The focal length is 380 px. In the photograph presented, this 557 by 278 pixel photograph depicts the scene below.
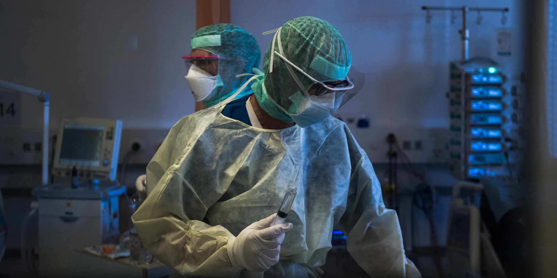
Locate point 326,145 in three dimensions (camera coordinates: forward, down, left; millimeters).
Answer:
(1060, 19, -133)

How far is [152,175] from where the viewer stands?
3.34 feet

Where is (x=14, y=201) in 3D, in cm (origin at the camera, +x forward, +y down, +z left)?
(237, 38, 163)

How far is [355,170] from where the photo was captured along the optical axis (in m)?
1.10

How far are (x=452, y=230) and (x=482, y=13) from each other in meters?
1.49

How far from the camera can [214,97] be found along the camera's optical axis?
1.72m

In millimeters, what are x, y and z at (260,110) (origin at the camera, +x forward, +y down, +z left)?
(1012, -75, 46)

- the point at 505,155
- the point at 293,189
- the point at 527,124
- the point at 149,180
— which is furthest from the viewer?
the point at 505,155

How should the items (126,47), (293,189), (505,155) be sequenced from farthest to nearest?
(505,155) > (126,47) > (293,189)

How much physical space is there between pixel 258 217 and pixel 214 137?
9.0 inches

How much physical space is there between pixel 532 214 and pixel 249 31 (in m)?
1.37

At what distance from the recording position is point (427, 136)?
2676 mm

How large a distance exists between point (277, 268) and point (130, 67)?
159 cm

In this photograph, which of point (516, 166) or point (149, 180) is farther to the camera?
point (516, 166)

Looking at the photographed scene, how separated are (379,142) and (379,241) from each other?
5.23 ft

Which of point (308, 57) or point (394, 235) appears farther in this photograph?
point (394, 235)

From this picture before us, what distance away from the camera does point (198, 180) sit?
0.96m

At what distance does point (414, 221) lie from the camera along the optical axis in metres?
2.69

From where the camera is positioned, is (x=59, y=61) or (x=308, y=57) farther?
(x=59, y=61)

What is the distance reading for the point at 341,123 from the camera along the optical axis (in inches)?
43.3

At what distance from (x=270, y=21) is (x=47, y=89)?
4.80 feet

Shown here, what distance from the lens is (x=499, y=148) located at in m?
2.41

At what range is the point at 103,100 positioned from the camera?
2.26 metres
